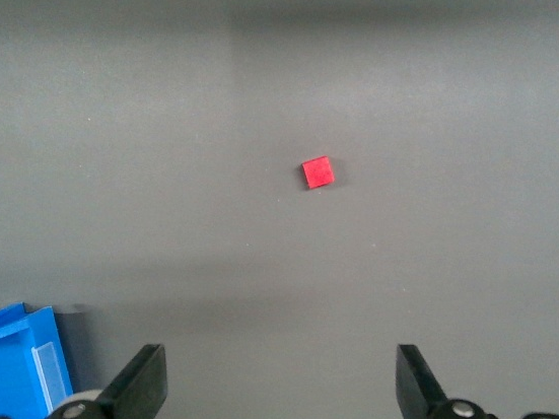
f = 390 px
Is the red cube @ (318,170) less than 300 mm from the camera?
no

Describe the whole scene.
A small red block rests on a plain grey surface. Part of a bright blue object with a pale strip on it shows in the bottom left corner. Two dark gripper fingers reach in from the bottom edge.

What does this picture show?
It shows a mostly empty grey surface with a small red block, seen from above a robot gripper, and a blue object partly in view at the lower left.

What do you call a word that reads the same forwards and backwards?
A word that reads the same in both directions is called a palindrome.

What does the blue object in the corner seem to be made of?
Probably plastic

